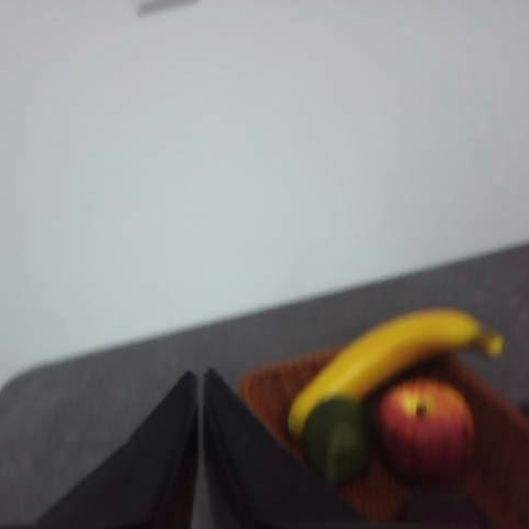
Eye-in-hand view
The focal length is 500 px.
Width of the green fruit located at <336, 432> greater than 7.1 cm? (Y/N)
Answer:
N
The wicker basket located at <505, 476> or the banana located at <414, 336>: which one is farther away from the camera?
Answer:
banana
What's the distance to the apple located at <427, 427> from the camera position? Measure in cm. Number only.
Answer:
36.0
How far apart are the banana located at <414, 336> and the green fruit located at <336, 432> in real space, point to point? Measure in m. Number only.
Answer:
0.118
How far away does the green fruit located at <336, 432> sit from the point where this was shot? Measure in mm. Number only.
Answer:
393
